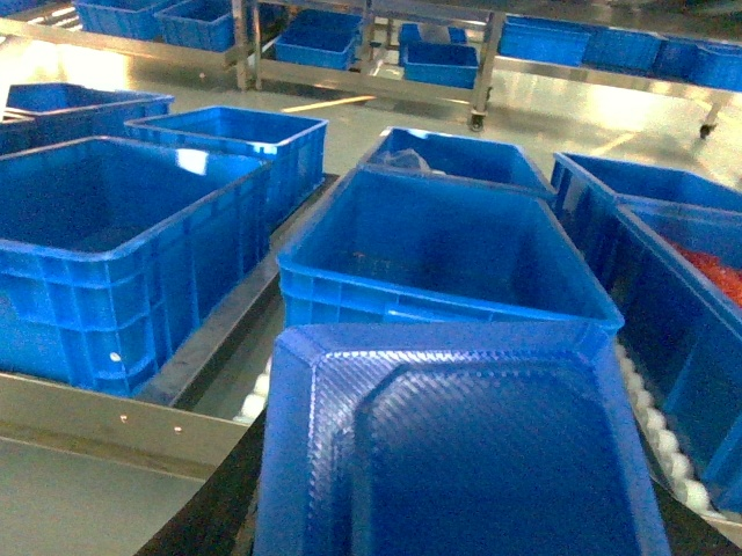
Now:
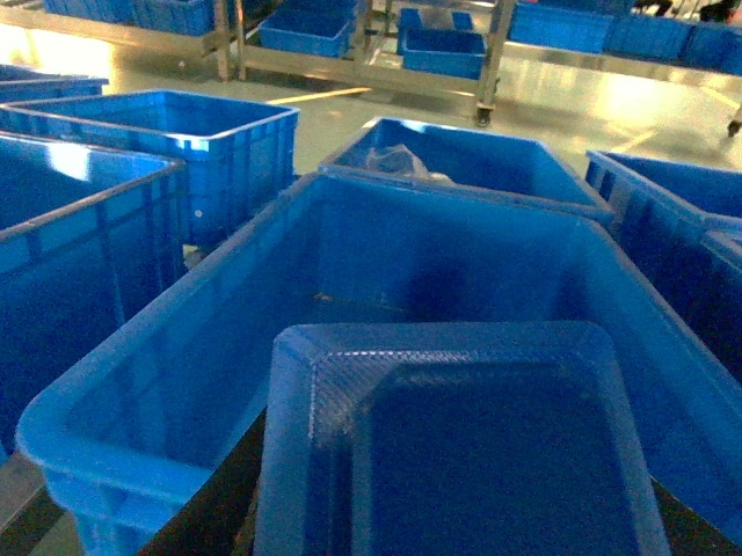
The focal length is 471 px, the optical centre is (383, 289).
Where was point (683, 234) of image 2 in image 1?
[605, 210]
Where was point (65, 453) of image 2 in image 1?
[299, 269]
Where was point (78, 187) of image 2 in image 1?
[199, 180]
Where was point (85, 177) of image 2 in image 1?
[204, 174]
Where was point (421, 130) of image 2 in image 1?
[424, 137]
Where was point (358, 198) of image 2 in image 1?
[385, 186]
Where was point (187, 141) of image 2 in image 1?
[261, 147]
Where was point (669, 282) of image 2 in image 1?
[597, 243]
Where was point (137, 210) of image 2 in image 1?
[250, 191]
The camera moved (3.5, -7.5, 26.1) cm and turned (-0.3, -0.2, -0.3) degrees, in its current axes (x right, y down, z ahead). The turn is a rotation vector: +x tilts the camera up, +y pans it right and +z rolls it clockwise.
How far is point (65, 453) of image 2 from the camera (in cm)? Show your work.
In image 1: (299, 269)
Lens distortion: small
Without the rotation = (299, 269) rotated by (0.3, 0.2, 0.3) degrees = (301, 266)
Shift in x = 301 - 65 = 236 px
Pixels from centre = 301 - 383 = -82 px
Depth = (focal length × move right - pixels from centre × move ahead) / shift = (471 × 3.5 - (-82) × 26.1) / 236 = (1648.5 - (-2140.2)) / 236 = 3788.7 / 236 = 16.1 cm
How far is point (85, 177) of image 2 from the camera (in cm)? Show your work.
In image 1: (204, 174)
Lens distortion: small
Without the rotation = (204, 174) rotated by (0.3, 0.2, 0.3) degrees = (206, 171)
Shift in x = 206 - 85 = 121 px
Pixels from centre = 206 - 383 = -177 px
Depth = (focal length × move right - pixels from centre × move ahead) / shift = (471 × 3.5 - (-177) × 26.1) / 121 = (1648.5 - (-4619.7)) / 121 = 6268.2 / 121 = 51.8 cm
